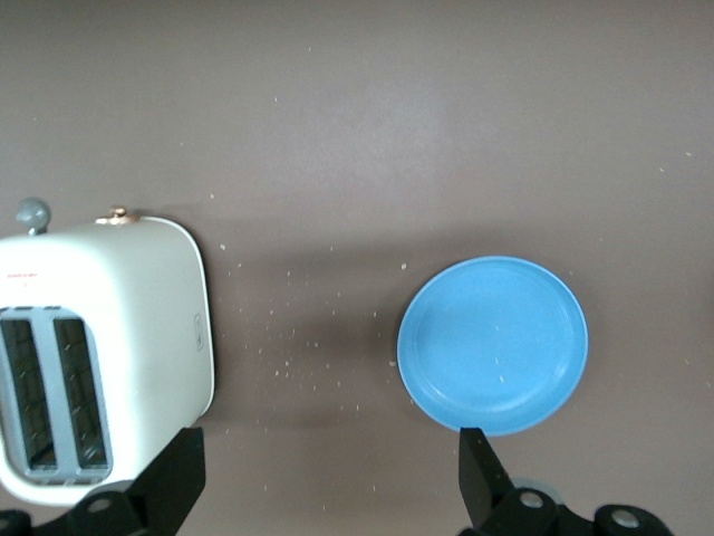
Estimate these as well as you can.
### How far does the blue plate at pixel column 492, row 344 lie from the point of view of this shot? No need to be exact.
47 centimeters

### How far into the scene is the white toaster at pixel column 100, row 357, counting from the camera? No need to be exact.
32 centimeters

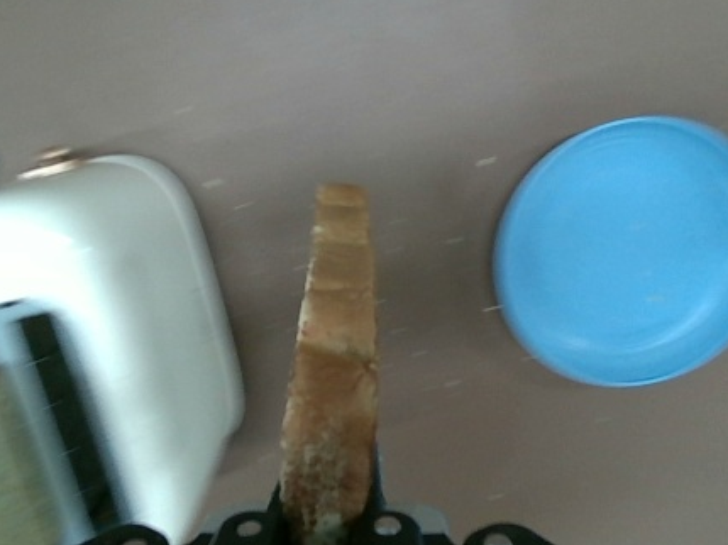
### How far does the slice at pixel column 337, row 356 lie from the point of view of this shot? No need to be exact.
14 centimeters

### How far into the scene is the toaster at pixel column 149, row 305, counting from the camera? No need to be exact.
36 centimeters

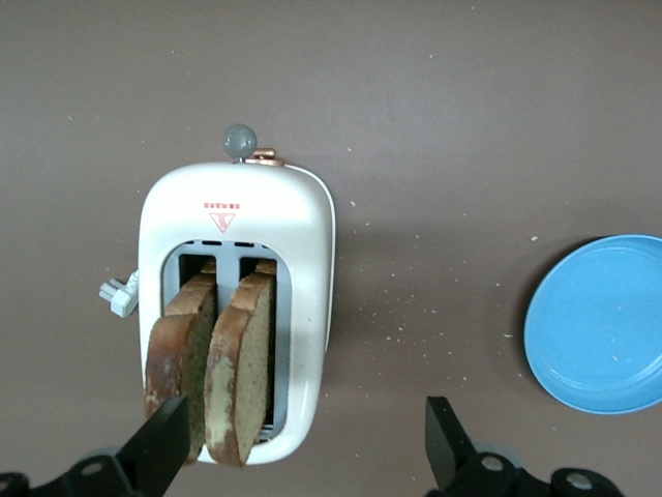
### How far does the white toaster at pixel column 308, row 321 lie from the point of view of this shot? No need to be exact.
27 centimeters

### How far into the scene is the spot at column 404, row 22, counting from the camera? No need to be exact.
38 centimeters

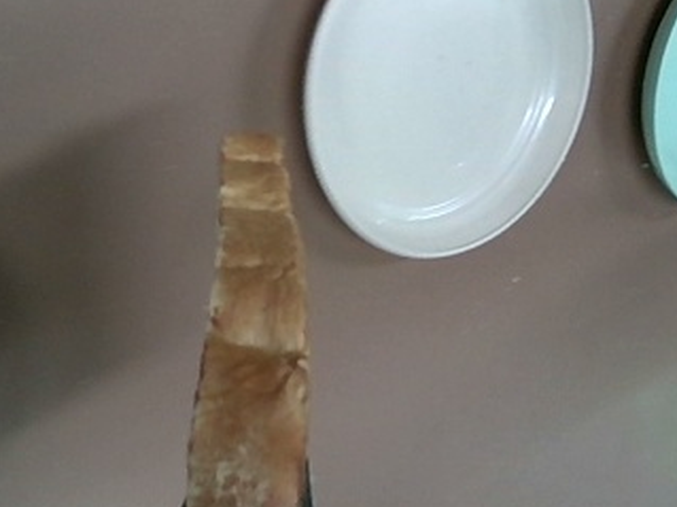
### How far does the beige plate at pixel column 450, row 75 lie from the point of view of this shot? No need to be exact.
47 centimeters

### How far into the scene is the spot at column 419, row 452, counting from the camera? No need to be exact.
56 centimeters

